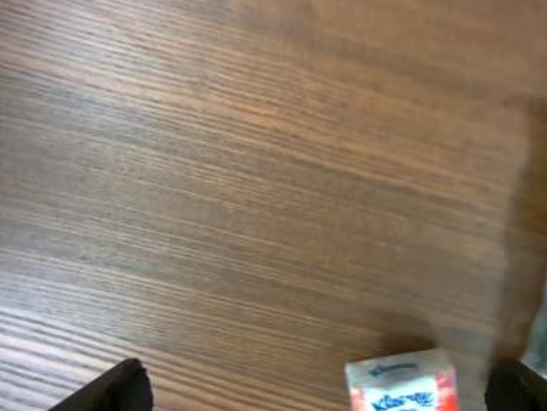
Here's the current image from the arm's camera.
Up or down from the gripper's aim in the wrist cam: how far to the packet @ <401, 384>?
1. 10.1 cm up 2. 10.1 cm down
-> 2
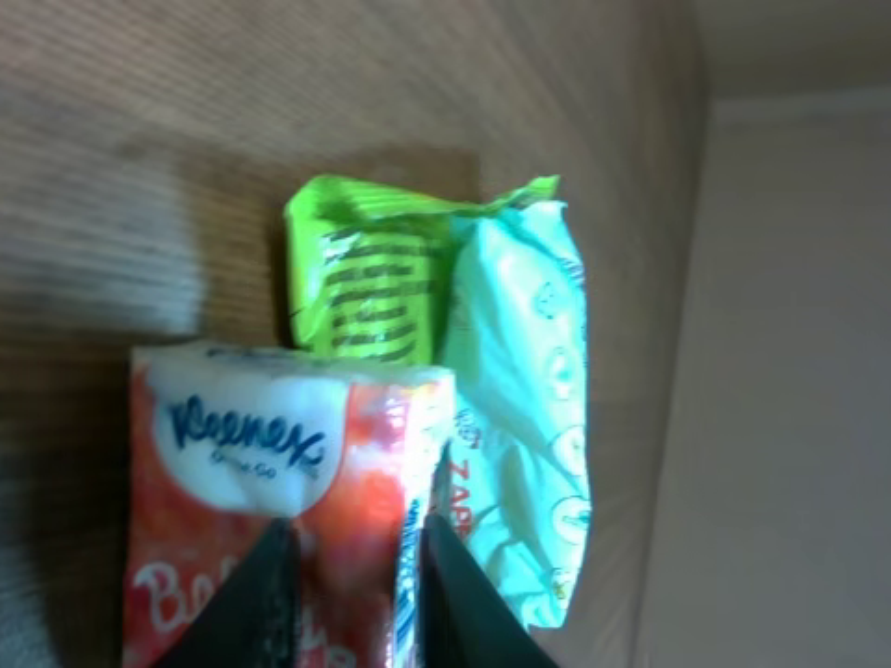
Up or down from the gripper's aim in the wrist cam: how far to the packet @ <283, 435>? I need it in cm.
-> 2.0 cm up
